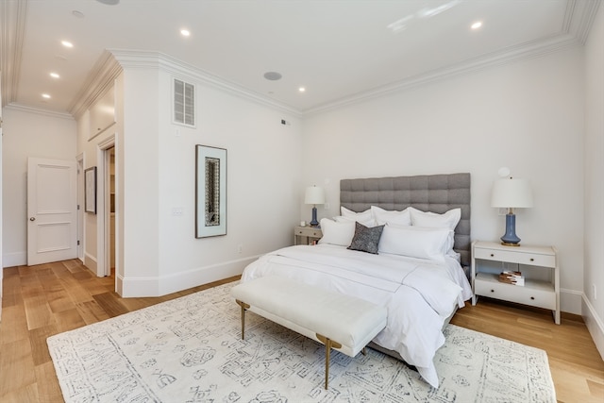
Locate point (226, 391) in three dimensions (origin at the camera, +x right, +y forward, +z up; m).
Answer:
(-0.52, 1.81, -1.31)

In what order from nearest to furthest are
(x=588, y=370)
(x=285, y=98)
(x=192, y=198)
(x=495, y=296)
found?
(x=588, y=370) < (x=495, y=296) < (x=192, y=198) < (x=285, y=98)

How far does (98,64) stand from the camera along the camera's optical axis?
11.9ft

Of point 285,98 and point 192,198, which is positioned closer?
point 192,198

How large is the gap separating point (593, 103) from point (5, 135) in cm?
882

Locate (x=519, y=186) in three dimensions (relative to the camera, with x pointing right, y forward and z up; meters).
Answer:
(2.45, 2.95, 0.17)

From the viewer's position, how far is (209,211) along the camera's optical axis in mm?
4066

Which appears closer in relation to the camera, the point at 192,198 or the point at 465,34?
the point at 465,34

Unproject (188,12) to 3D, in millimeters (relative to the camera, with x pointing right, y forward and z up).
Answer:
(-1136, 2615, 1885)

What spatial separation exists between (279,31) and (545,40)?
9.95 feet

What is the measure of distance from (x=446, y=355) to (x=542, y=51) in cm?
356

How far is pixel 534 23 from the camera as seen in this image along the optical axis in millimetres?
2730

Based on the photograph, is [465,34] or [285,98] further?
[285,98]

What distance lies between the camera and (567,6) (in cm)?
247

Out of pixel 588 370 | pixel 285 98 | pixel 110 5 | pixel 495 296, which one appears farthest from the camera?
pixel 285 98

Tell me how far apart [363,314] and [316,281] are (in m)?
0.73

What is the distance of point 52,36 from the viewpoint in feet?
9.78

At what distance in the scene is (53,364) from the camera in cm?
210

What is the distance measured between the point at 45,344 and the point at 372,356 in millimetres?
2939

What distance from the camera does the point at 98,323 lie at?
2770 mm

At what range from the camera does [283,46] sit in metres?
3.21

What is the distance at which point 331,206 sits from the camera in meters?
5.13

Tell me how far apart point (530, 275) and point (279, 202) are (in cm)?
393
